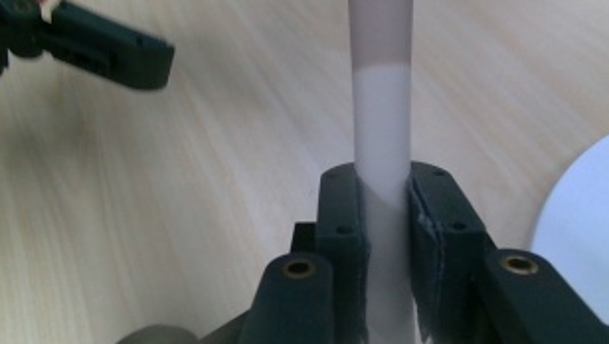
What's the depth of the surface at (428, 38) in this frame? 10.1 in
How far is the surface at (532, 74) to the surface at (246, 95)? 6.5 in
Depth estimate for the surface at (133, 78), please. 6.6 in
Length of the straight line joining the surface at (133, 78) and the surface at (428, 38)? 6.8 in
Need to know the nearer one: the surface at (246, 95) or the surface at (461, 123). The surface at (461, 123)
